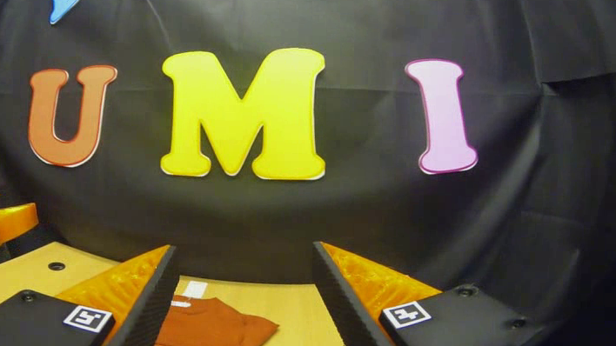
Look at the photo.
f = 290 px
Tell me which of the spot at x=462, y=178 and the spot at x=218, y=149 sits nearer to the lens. the spot at x=218, y=149
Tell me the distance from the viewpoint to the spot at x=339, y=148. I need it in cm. 59.1 cm
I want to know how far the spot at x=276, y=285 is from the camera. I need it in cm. 69.2 cm
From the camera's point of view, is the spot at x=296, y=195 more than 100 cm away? no
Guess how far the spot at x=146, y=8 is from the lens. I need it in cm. 49.3 cm
